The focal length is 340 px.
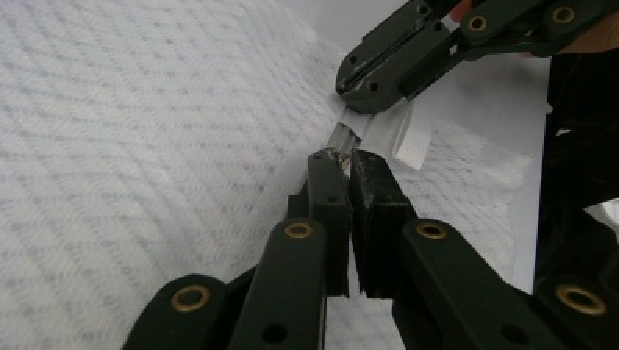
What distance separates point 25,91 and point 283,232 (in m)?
0.083

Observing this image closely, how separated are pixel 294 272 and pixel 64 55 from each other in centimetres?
9.6

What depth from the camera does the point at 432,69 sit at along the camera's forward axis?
0.115 meters

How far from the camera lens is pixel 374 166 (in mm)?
93

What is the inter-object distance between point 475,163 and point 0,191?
0.157m

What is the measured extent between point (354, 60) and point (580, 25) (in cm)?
6.8

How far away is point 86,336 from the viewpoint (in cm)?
8.3

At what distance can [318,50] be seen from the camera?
0.140 m

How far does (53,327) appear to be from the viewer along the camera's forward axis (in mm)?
81

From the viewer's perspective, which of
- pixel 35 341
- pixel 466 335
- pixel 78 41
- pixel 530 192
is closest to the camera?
pixel 466 335

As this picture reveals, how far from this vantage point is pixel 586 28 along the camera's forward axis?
0.344 ft

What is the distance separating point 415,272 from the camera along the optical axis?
64mm

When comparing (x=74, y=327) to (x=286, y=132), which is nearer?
(x=74, y=327)

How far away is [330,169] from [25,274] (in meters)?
0.079

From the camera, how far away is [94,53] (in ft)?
0.338

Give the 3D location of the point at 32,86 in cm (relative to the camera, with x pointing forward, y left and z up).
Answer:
(9.3, 7.7, 2.5)

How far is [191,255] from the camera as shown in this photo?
0.098m

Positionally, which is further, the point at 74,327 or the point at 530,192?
the point at 530,192

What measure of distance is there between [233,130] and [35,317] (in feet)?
0.235

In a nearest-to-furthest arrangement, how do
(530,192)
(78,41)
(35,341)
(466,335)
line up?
1. (466,335)
2. (35,341)
3. (78,41)
4. (530,192)

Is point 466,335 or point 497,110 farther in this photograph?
point 497,110

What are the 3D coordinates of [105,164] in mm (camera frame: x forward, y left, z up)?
(96, 58, 3)

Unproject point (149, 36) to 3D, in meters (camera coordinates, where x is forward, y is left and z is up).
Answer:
(0.112, 0.053, 0.046)
